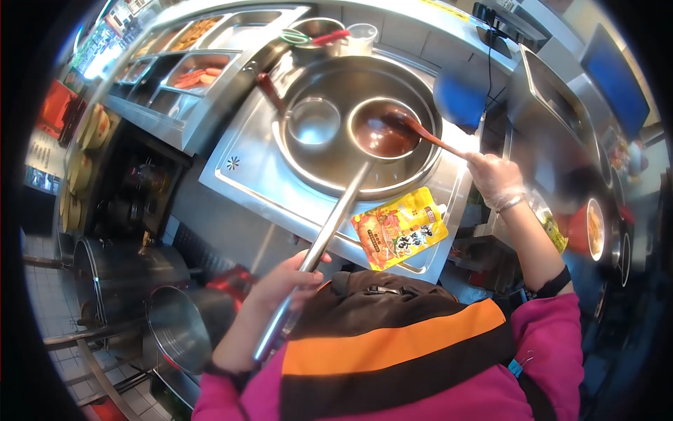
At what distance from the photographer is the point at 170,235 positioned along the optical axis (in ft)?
3.648

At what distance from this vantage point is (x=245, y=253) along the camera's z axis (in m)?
1.209

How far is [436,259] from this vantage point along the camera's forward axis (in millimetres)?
449

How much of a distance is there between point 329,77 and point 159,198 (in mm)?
1385

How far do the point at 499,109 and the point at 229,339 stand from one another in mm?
953

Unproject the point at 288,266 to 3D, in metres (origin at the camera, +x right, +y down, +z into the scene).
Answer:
(-0.090, 0.065, 0.304)

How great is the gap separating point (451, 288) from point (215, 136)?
53.32 inches

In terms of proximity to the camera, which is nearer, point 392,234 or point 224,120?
point 392,234

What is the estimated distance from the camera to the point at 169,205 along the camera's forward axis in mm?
1122

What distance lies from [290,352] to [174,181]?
58.89 inches

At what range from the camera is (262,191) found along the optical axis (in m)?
0.468

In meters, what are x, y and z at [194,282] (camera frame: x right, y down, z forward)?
(-0.950, 0.366, 1.029)

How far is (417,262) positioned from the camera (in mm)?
449

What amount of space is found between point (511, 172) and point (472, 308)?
22.7 centimetres

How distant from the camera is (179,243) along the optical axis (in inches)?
44.62

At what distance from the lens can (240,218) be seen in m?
1.134

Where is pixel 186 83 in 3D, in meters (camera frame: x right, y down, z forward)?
(-0.549, -0.466, 0.447)

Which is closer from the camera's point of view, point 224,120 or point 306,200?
point 306,200

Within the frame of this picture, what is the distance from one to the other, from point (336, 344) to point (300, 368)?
4.1cm

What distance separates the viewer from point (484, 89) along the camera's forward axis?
499 mm
